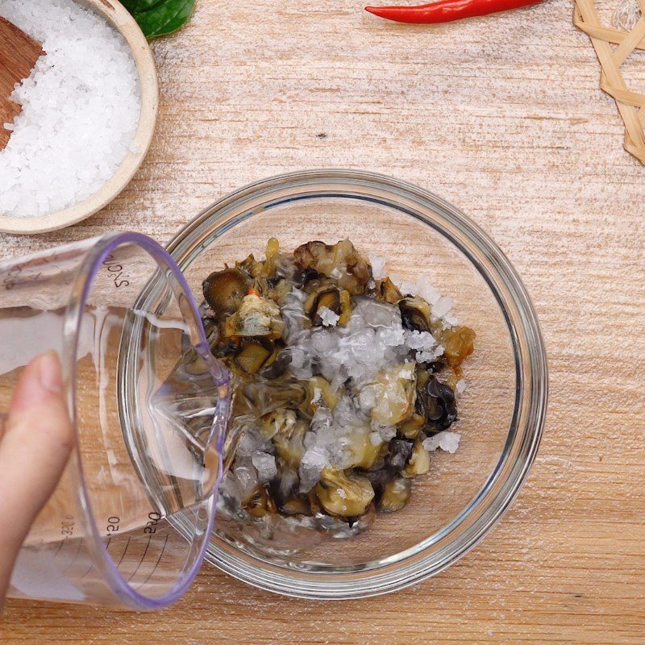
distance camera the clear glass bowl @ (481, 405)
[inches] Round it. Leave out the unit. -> 17
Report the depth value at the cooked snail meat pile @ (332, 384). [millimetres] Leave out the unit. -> 409
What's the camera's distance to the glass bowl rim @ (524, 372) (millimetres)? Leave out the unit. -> 437
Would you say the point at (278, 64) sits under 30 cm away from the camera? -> No
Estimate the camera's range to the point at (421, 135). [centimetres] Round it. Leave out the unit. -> 45
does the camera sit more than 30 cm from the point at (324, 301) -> Yes
